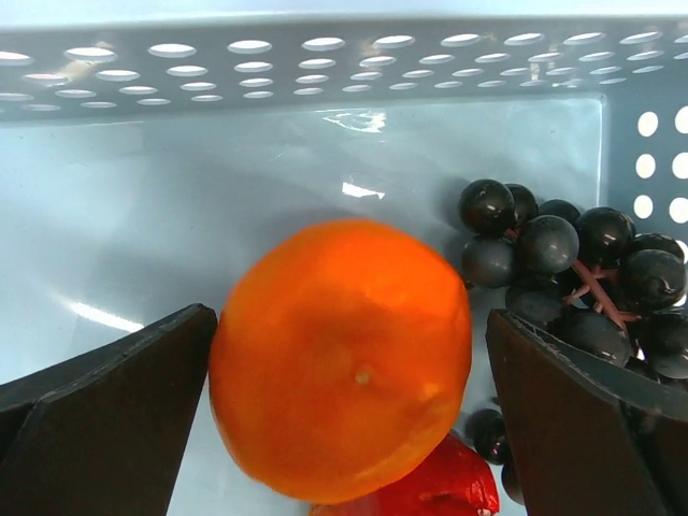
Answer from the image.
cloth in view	no
the surface at (564,445) depth estimate	0.088 meters
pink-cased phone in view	no
the surface at (387,32) distance to camera	0.093 meters
orange position in the image	(341,355)
